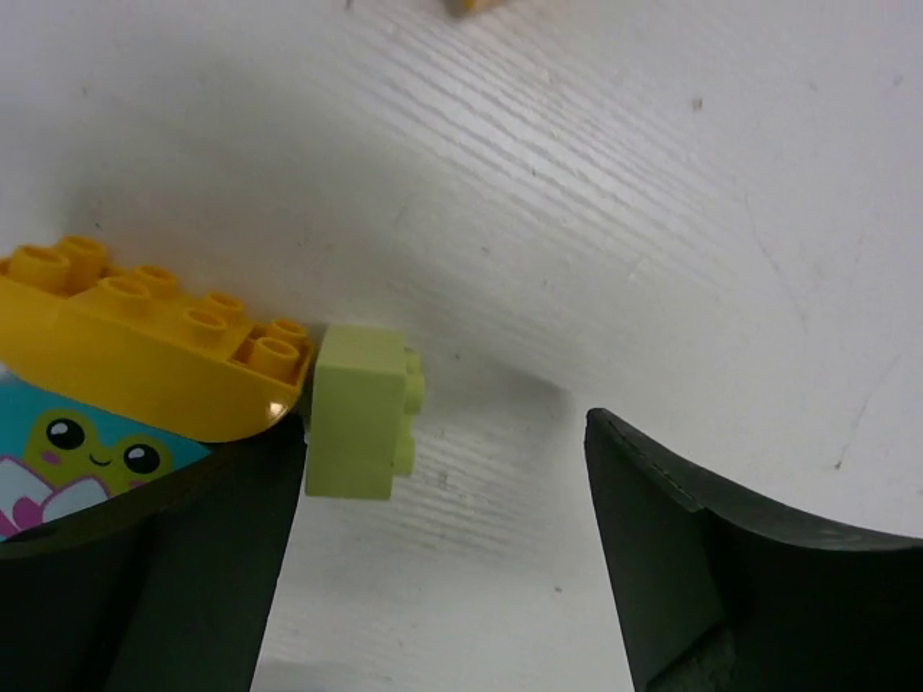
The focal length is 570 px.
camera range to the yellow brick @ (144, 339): 11 cm
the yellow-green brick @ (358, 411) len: 4 cm
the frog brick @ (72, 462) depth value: 12 cm
